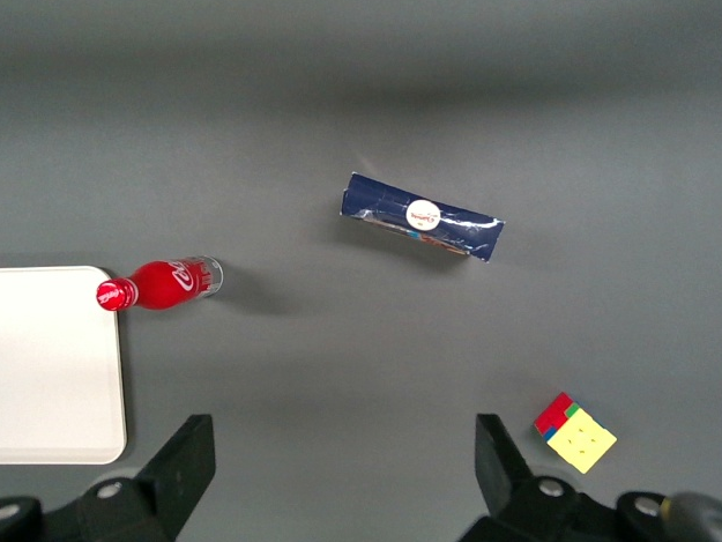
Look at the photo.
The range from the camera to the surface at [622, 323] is 21 inches.
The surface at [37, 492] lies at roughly 25 inches from the camera.
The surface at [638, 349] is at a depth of 21 inches.
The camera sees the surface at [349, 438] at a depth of 23 inches.
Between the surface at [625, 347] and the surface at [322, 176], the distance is 17 inches.
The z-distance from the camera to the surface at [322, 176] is 22 inches.
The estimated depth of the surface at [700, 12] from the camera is 20 inches.
